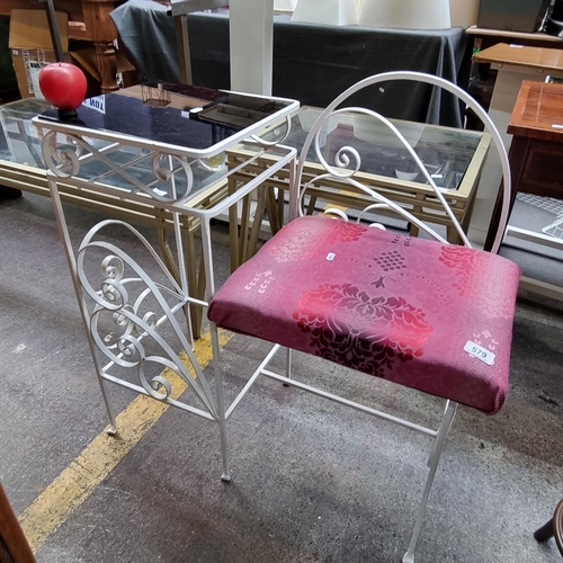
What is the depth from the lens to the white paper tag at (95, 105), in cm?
97.0
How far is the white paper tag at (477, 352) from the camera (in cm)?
73.4
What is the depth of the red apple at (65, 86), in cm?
84.5
